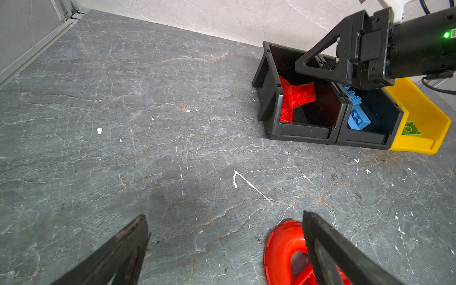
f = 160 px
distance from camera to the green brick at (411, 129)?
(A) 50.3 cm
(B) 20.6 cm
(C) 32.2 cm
C
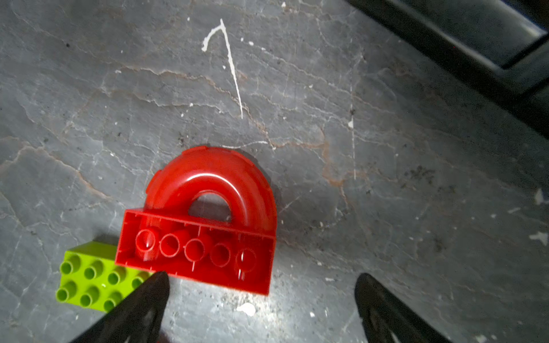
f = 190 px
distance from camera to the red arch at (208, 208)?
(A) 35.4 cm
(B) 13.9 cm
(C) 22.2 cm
B
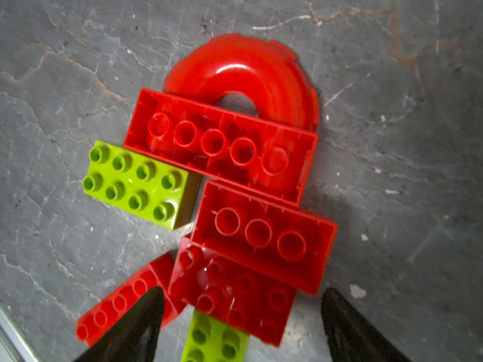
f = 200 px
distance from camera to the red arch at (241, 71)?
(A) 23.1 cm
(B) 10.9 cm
B
